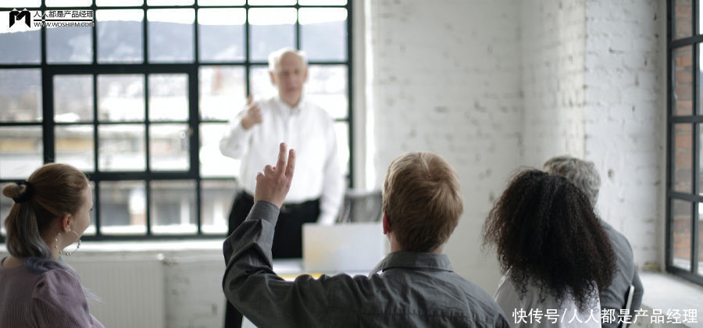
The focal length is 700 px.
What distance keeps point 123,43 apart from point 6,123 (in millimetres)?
1007

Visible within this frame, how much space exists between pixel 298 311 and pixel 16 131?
13.8ft

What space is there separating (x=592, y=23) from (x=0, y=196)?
4125mm

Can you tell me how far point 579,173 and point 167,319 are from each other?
10.7ft

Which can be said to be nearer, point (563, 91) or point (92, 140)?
point (563, 91)

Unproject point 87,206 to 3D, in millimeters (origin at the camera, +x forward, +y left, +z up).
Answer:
(2139, 812, -131)

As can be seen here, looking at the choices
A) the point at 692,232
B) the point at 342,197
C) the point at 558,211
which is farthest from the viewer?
the point at 342,197

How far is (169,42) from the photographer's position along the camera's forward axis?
4969 mm

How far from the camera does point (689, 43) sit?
3.55m

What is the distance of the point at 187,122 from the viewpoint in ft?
16.4

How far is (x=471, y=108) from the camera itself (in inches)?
189

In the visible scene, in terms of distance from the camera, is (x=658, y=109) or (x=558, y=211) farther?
(x=658, y=109)

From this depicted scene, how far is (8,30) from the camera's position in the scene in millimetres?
4938

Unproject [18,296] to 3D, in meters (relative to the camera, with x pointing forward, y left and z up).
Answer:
(1.88, 0.90, -0.36)

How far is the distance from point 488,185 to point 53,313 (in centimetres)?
347

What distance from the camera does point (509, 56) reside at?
481 centimetres

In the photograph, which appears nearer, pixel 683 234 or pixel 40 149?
pixel 683 234

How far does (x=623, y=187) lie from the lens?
3.83 m

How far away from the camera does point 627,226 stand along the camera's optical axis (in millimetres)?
3846

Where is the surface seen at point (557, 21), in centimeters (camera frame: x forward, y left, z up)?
(419, -124, 86)

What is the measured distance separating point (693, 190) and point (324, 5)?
2750mm

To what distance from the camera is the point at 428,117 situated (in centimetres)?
478

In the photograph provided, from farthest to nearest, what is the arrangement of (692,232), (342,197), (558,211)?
(342,197) → (692,232) → (558,211)
